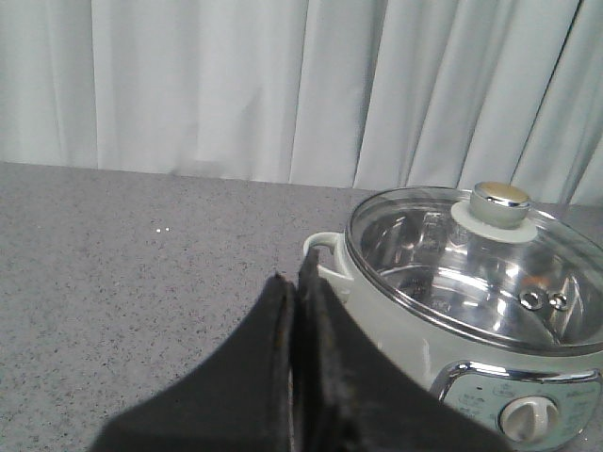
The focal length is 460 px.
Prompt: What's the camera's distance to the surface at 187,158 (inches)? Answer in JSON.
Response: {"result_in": 30.5}

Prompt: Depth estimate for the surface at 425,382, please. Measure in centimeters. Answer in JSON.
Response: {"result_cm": 33.1}

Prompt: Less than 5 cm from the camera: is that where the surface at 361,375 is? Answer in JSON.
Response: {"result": false}

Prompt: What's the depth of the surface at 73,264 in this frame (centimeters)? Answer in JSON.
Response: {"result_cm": 54.2}

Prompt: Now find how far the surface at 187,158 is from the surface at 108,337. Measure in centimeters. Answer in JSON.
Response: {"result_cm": 38.6}

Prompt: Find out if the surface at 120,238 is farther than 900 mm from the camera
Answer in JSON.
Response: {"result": false}

